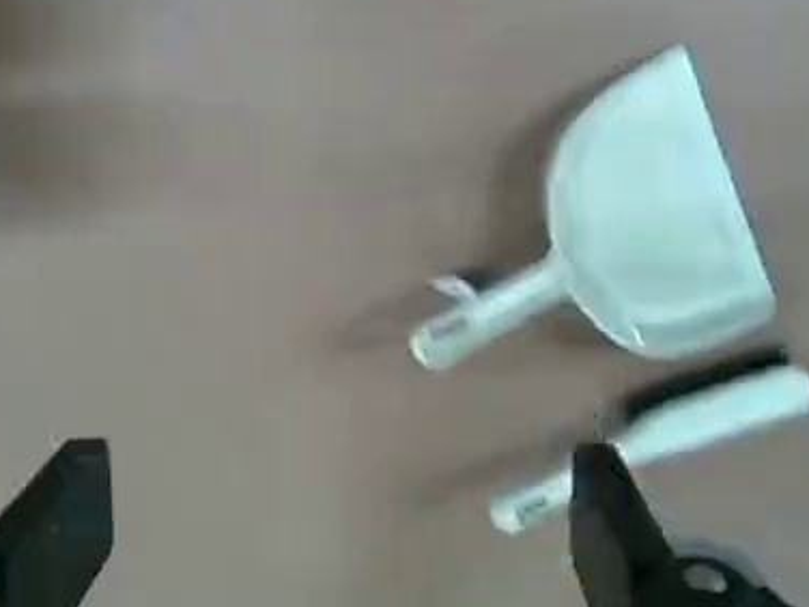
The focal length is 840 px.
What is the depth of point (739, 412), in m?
0.664
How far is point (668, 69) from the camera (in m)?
0.658
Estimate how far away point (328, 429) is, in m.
0.698
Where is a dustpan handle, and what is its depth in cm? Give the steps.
Location: (452, 336)
Endpoints: (418, 356), (561, 273)
Span in the image = √((561 - 418)² + (356 - 273)²) = 165 px
Actual span ≈ 13.1 cm
Distance from the camera = focal length × actual span / span in the image = 840 × 13.1 / 165 = 66.7 cm
